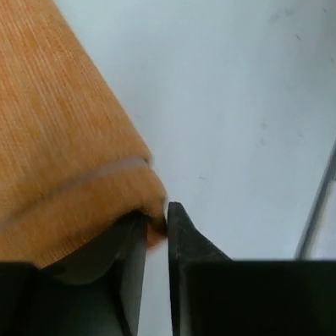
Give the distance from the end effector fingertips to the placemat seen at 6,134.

Approx. 83 millimetres

